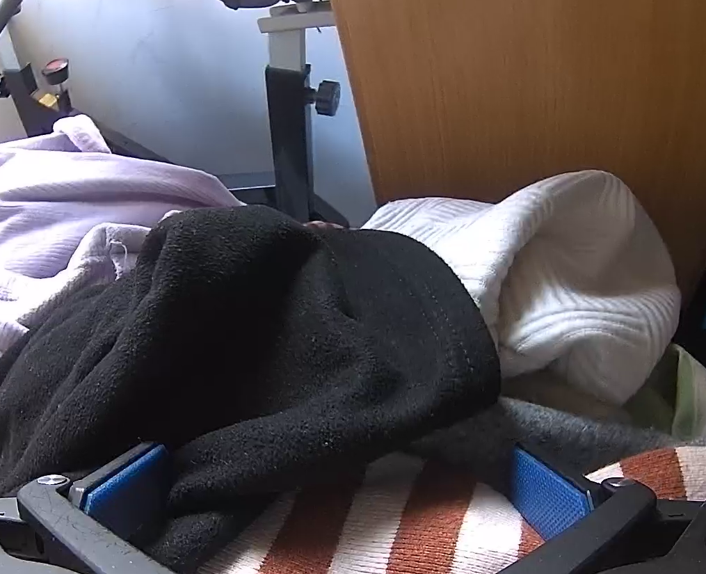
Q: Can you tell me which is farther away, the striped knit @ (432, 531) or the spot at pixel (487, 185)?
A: The spot at pixel (487, 185) is the more distant one.
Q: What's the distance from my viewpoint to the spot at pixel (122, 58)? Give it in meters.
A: Its depth is about 1.130 metres.
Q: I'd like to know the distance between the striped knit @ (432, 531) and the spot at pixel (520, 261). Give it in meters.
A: roughly 0.104 metres
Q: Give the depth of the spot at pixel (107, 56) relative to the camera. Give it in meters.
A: It's about 1.132 metres away.
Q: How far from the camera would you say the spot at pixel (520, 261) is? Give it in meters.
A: Roughly 0.185 metres.
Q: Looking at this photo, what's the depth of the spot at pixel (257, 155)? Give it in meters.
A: 1.236 metres.
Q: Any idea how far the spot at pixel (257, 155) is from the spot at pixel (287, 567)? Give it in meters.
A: That's roughly 1.207 metres.
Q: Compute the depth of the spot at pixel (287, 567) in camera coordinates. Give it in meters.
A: I'd estimate 0.113 metres.
